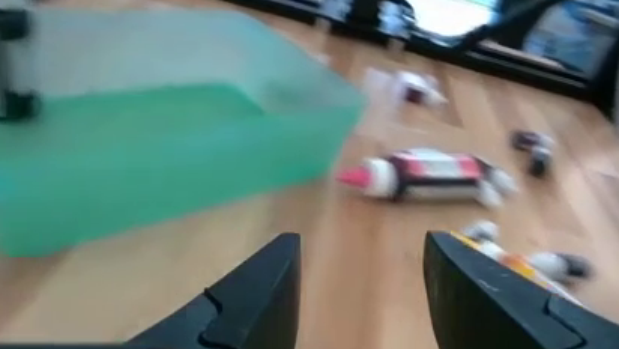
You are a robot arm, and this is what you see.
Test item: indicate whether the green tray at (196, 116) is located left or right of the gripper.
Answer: left
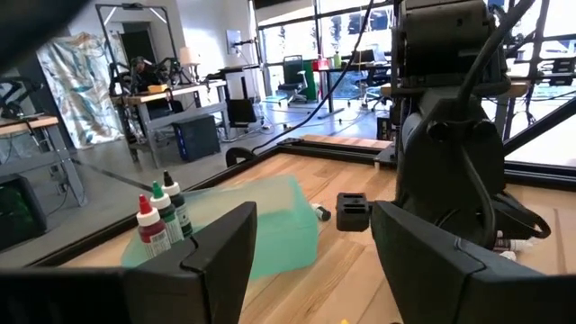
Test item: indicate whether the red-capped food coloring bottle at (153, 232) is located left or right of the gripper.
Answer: left
